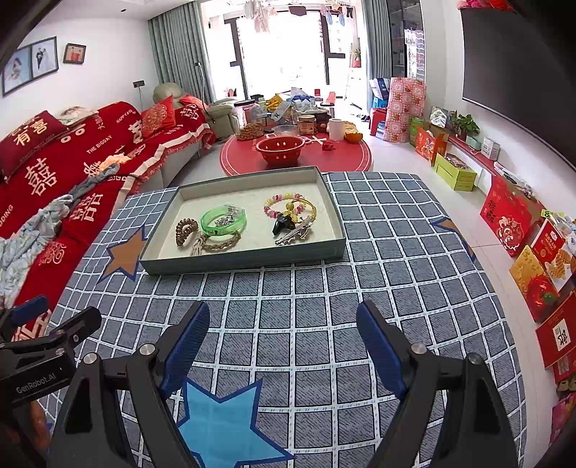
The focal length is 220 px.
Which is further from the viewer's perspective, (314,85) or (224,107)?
(314,85)

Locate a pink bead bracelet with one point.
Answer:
(280, 201)

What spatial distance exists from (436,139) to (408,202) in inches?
73.99

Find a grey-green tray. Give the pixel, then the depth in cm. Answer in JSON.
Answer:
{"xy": [237, 261], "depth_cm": 27.8}

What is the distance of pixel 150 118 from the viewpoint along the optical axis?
1615 mm

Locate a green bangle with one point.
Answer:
(223,220)

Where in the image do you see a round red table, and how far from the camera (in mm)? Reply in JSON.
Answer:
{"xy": [336, 160], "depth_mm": 774}

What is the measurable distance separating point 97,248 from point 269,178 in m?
0.415

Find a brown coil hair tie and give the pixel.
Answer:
(187, 230)

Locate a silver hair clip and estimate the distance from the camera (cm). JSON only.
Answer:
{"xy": [295, 233], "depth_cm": 31.3}

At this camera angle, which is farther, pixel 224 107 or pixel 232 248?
pixel 224 107

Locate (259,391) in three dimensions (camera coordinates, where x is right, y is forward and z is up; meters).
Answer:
(-0.022, 0.178, -0.138)

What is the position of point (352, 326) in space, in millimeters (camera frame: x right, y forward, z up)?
(75, 215, -85)

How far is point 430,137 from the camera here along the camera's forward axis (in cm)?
156.9

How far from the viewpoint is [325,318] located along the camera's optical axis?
0.751ft

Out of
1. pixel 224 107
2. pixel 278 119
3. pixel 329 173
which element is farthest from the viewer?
pixel 224 107

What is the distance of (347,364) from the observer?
0.613 ft

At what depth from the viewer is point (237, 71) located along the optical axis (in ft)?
11.279

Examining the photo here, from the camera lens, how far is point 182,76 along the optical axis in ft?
7.387

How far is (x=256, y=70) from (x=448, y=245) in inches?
191.19

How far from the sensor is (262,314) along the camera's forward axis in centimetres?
24.0

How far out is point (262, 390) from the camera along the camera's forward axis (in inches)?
7.01

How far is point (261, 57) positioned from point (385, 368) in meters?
5.009
